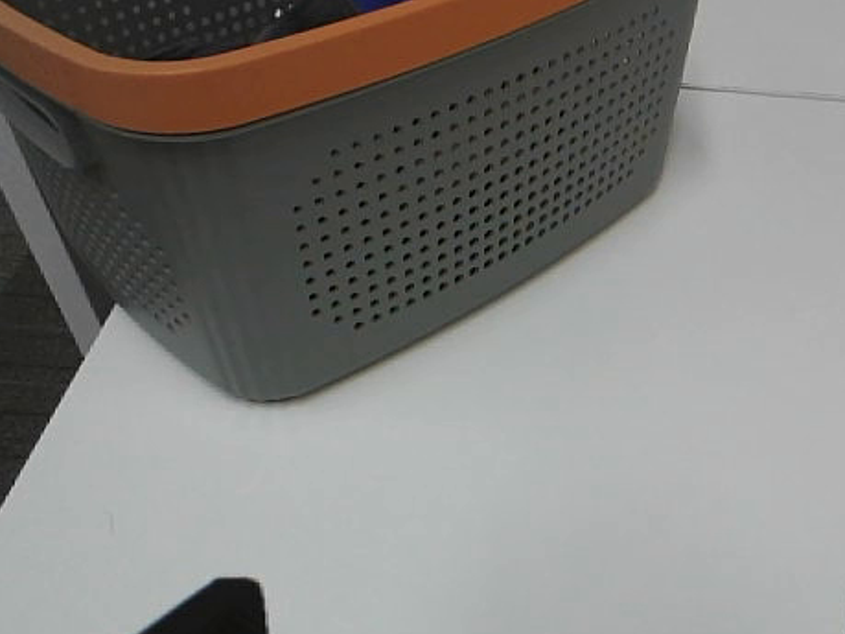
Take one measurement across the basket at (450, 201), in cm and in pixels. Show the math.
True span: about 33.7 cm
Edges: (50, 200), (639, 200)
Apparent span = 639 - 50 = 589 px
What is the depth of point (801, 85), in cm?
71.7
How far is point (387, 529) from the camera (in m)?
0.427
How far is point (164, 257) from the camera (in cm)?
40.3
